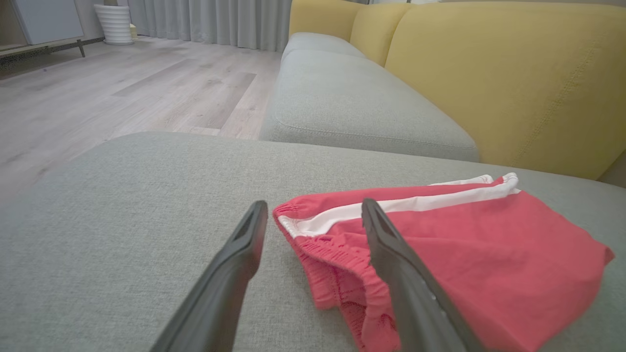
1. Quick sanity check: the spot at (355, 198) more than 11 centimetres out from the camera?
Yes
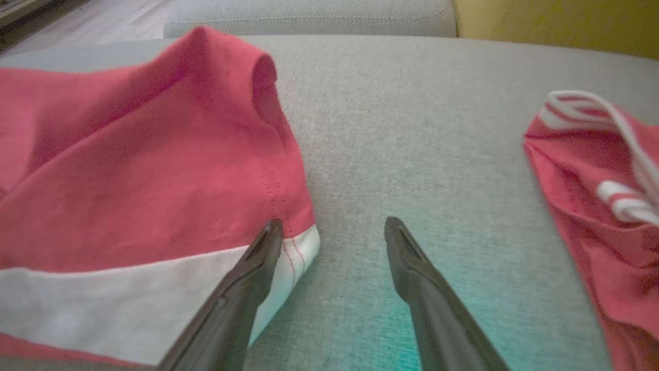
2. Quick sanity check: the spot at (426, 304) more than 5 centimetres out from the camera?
Yes
